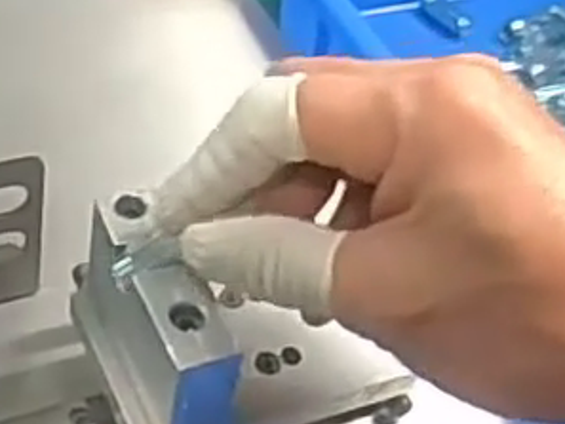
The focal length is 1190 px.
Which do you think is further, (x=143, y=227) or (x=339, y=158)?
(x=143, y=227)

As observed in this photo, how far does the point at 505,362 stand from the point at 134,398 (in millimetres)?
113

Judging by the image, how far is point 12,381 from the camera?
0.382 metres

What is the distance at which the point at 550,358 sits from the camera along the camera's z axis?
0.282 meters

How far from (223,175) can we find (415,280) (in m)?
0.057

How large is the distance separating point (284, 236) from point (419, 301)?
0.135ft

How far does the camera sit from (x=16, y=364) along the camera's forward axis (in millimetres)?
380

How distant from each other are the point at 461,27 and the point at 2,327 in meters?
0.291

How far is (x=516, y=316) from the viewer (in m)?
0.279

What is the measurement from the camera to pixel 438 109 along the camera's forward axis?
0.924ft

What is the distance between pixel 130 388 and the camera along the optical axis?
13.69 inches

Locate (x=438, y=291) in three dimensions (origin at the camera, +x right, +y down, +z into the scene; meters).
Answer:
(0.035, 0.018, 0.282)

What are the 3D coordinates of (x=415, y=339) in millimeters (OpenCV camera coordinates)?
(30, 29, 286)

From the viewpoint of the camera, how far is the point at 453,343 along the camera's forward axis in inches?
11.14

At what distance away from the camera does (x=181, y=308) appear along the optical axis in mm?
322

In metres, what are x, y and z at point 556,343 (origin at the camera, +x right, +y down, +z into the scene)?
(0.060, 0.029, 0.280)

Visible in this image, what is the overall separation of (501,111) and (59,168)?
22.2 centimetres

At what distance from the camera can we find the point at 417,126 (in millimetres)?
282

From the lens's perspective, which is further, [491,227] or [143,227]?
[143,227]

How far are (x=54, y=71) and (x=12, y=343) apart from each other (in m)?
0.159
